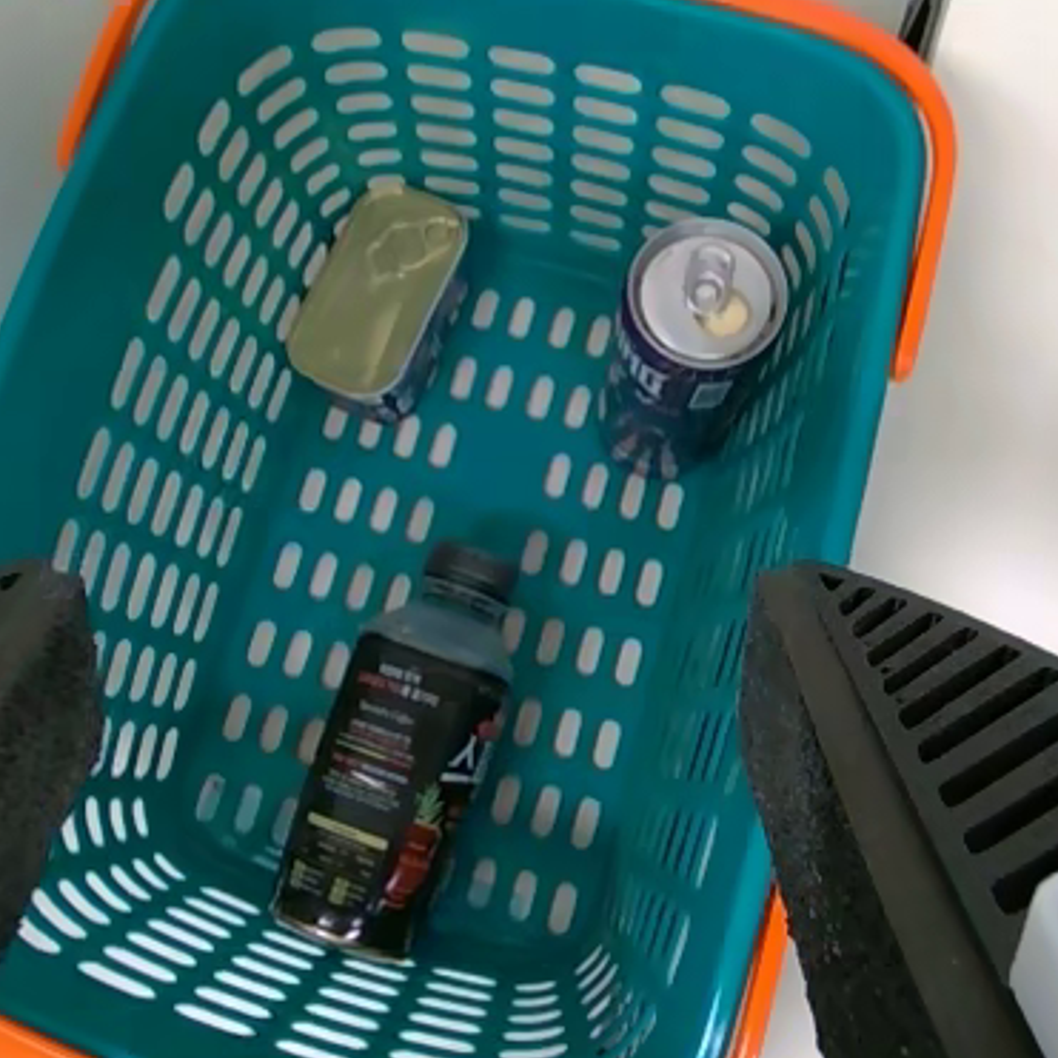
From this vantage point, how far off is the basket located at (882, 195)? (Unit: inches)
13.6 in.
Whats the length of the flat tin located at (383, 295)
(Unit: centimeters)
Roughly 10.2 cm.
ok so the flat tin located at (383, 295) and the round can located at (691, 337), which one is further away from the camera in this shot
The flat tin lies farther out.
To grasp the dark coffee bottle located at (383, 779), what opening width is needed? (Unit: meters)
Approximately 0.059 m.
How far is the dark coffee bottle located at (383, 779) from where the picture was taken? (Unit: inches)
It's 16.7 in away.
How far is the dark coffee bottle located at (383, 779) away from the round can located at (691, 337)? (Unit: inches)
approx 7.9 in
